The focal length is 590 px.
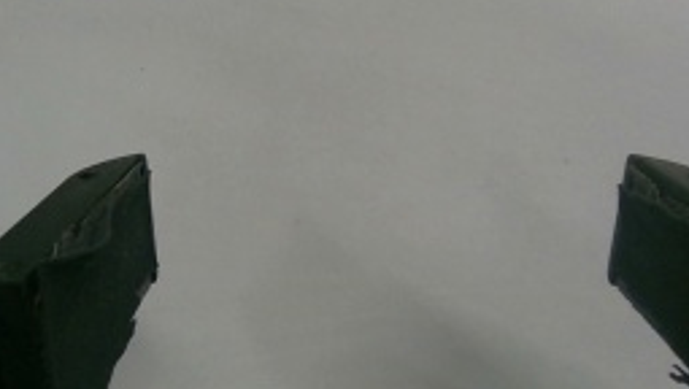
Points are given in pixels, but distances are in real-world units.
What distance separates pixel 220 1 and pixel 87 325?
4.75 inches

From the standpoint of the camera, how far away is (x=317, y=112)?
0.506 feet

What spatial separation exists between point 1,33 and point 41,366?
12.6cm

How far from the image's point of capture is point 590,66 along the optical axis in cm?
17.4

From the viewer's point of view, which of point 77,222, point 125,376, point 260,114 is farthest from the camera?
point 260,114

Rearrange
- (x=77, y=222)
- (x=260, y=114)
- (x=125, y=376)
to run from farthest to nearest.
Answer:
(x=260, y=114)
(x=125, y=376)
(x=77, y=222)

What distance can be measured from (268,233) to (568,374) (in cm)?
7.2

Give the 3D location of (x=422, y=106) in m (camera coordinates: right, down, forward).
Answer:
(0.021, -0.024, 0.159)

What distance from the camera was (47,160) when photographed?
5.48 inches

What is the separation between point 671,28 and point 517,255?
4.10 inches

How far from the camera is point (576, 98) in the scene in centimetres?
16.7

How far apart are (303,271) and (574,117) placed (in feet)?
0.29

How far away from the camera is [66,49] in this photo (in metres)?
0.16

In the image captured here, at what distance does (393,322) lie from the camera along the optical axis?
0.13 m

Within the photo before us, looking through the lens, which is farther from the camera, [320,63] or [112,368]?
[320,63]

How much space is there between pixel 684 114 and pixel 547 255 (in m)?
0.07

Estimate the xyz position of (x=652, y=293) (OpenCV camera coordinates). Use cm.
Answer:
(4.3, 1.4, 8.4)

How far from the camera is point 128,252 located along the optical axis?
88 millimetres

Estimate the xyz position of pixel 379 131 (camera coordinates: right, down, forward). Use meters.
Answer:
(0.009, -0.017, 0.153)

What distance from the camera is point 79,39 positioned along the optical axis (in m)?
0.16

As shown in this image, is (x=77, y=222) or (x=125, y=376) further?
(x=125, y=376)

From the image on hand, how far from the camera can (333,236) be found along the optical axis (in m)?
0.14

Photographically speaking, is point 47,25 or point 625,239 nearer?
point 625,239
